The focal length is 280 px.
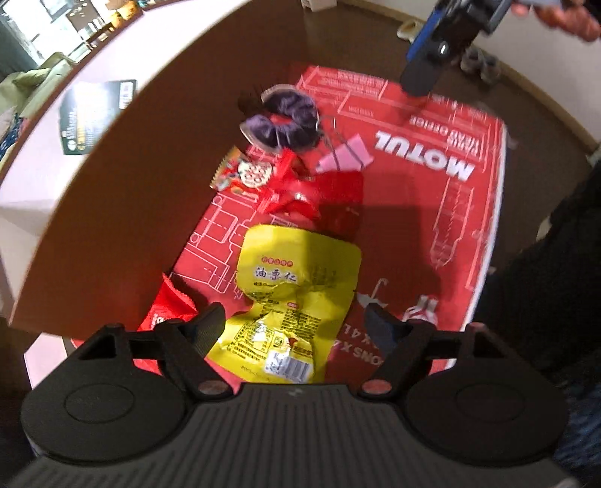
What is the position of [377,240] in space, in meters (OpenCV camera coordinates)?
(0.058, 0.001, 0.192)

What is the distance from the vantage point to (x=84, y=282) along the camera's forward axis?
137mm

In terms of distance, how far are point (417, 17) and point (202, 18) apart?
1.882 meters

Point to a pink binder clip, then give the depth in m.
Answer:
(344, 158), 0.205 m

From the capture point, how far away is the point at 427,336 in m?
0.085

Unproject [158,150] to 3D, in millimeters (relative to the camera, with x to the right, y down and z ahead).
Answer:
(-88, -57, 159)

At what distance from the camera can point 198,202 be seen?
21.7cm

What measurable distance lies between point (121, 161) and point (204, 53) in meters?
0.092

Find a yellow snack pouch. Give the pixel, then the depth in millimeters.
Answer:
(296, 300), 175 millimeters

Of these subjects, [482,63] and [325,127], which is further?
[482,63]

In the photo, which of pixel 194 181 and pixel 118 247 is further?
pixel 194 181

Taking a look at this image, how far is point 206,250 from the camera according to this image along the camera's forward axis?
0.714ft

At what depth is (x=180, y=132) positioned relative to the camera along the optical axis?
0.554 ft

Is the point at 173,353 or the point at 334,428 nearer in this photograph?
the point at 334,428

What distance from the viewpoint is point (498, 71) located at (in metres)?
1.014

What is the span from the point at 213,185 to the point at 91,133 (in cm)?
20.4

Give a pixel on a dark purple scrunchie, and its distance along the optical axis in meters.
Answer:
(284, 120), 0.216 meters

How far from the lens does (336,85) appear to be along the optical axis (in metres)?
0.260

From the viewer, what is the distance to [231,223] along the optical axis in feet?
0.728

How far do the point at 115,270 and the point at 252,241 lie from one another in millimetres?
97
